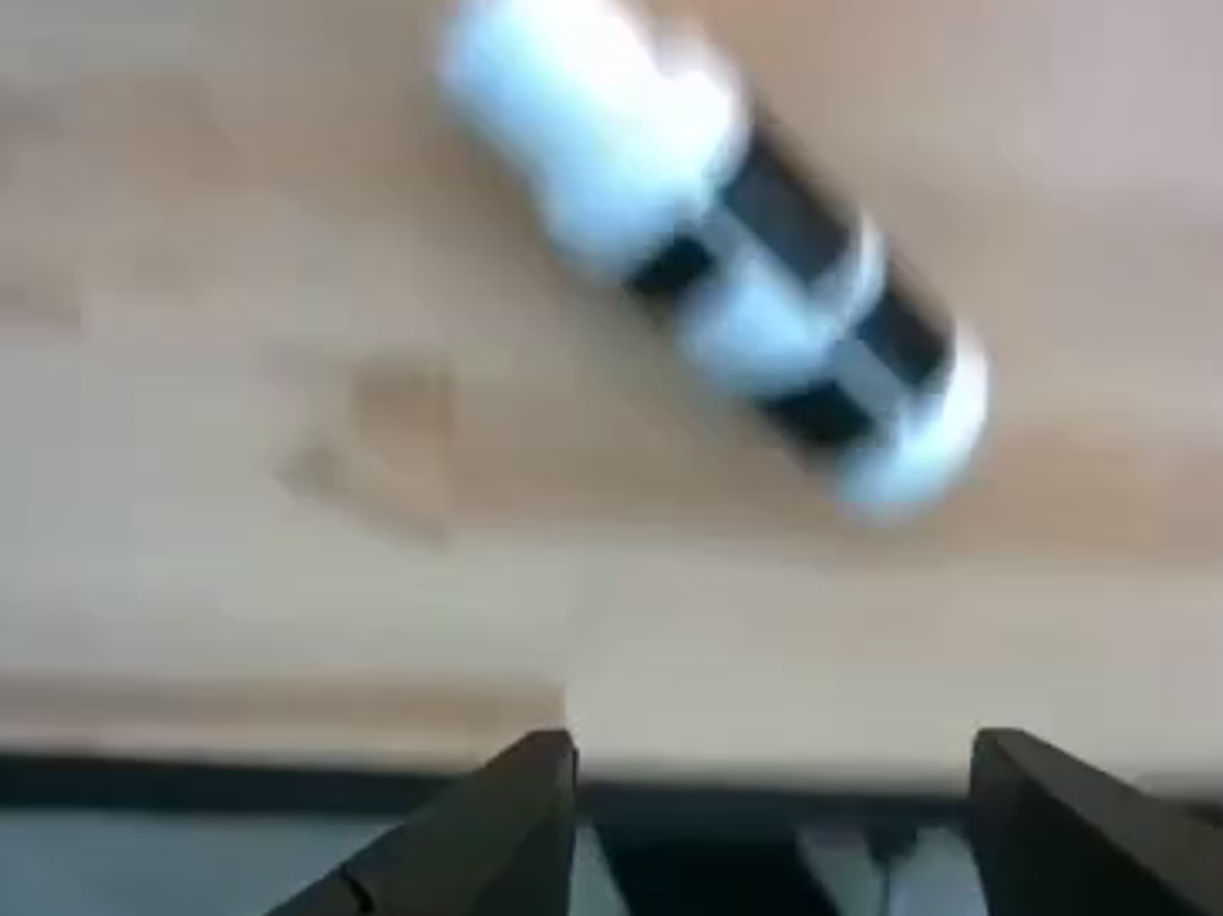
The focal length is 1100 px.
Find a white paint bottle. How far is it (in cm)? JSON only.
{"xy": [692, 217], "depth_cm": 15.2}
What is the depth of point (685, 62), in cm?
14.9
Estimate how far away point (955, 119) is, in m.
0.181
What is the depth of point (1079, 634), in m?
0.249
